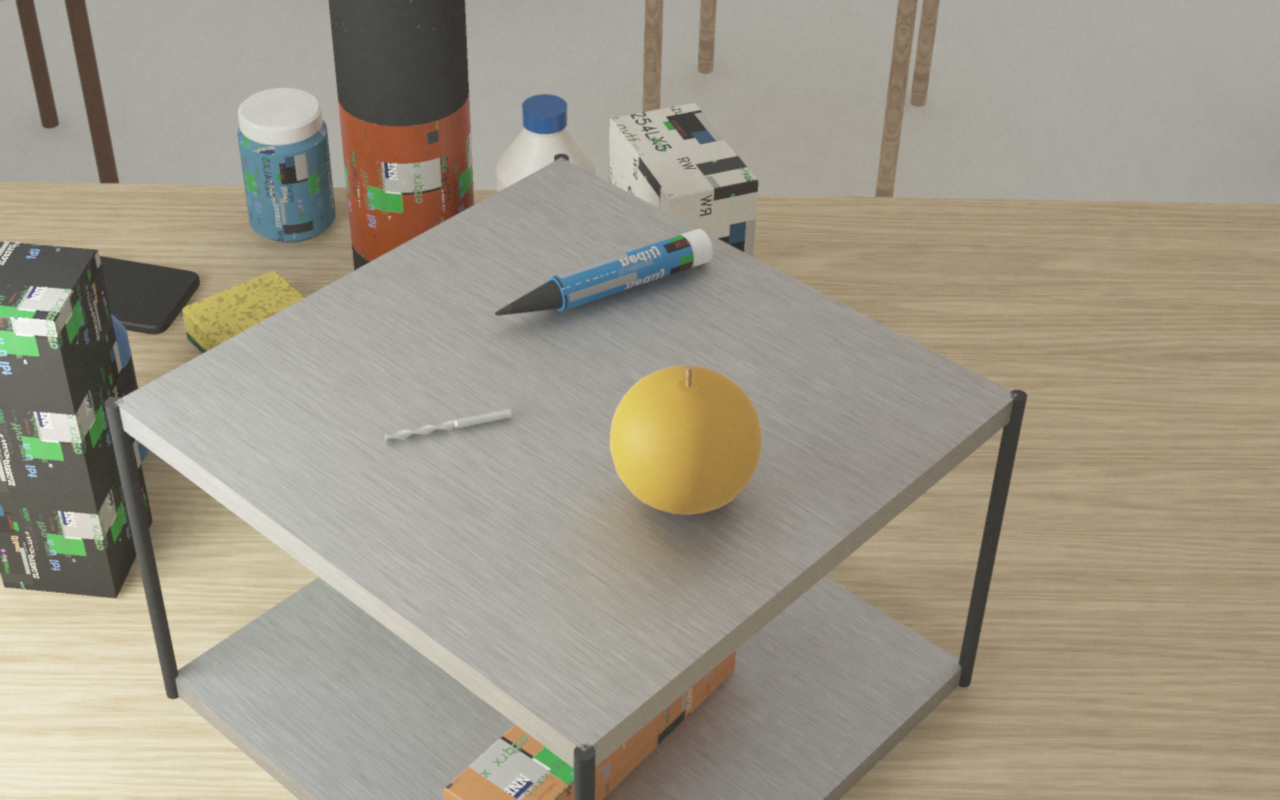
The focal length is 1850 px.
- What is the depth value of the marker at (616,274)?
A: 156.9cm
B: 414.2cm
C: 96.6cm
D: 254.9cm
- C
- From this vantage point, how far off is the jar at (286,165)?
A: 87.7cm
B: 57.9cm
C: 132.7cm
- C
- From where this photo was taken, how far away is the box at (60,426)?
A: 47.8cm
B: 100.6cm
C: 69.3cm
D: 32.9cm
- B
